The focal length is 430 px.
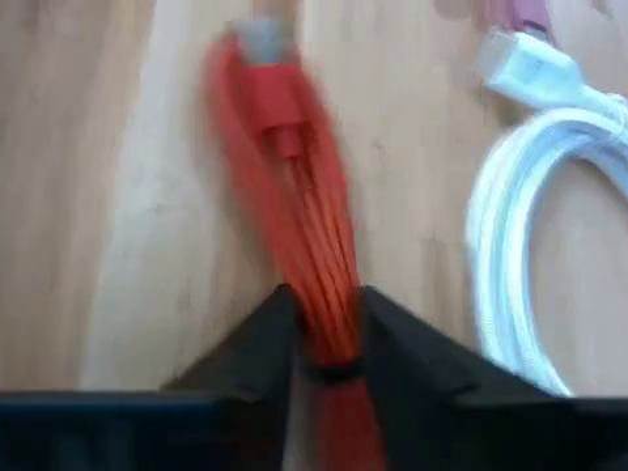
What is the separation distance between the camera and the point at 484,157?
0.14 m

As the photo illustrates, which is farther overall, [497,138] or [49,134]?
[497,138]

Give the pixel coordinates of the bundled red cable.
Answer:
(302, 223)

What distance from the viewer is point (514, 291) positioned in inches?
4.76

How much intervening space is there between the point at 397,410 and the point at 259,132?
0.07m

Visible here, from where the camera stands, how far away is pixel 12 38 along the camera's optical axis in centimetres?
8.4

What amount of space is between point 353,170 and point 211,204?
0.04m

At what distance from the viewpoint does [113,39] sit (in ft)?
0.30

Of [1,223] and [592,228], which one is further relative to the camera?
[592,228]

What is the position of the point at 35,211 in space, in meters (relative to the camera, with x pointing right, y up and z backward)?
(-0.055, 0.005, -0.079)

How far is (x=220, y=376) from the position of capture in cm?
6.1

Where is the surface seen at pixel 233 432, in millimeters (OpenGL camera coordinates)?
(-9, -21, -45)

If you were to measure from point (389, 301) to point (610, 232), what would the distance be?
0.12 meters

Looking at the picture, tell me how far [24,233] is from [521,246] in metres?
0.13

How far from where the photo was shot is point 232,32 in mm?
106

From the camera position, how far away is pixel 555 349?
142mm

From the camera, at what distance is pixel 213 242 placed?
0.304 ft

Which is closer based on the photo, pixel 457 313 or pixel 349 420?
pixel 349 420
